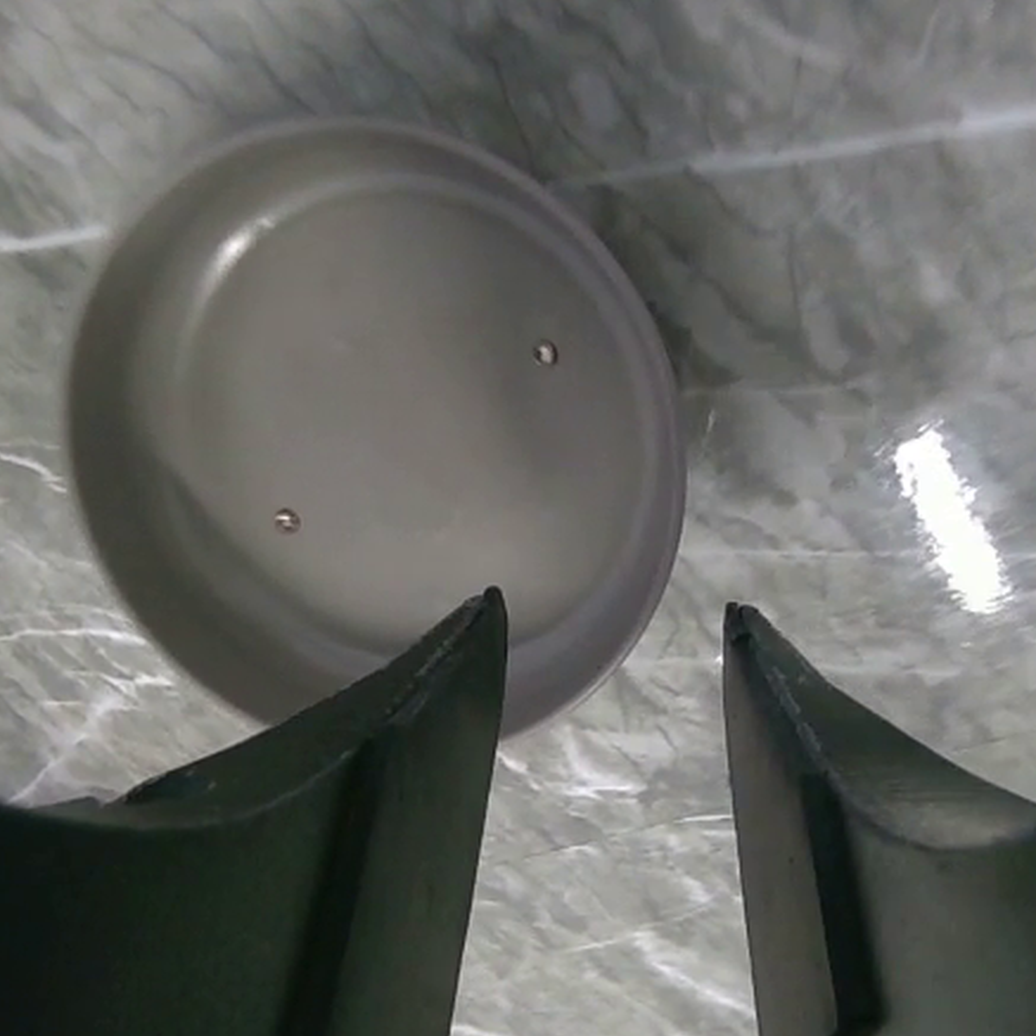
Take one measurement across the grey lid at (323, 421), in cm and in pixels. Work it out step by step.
Physical size ≈ 10.9 cm
Opposite edges: (68, 404), (683, 446)
Apparent size = √((683 − 68)² + (446 − 404)²) = 616 px
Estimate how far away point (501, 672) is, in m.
0.145
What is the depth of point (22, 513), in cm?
22.8
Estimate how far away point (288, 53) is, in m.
0.159
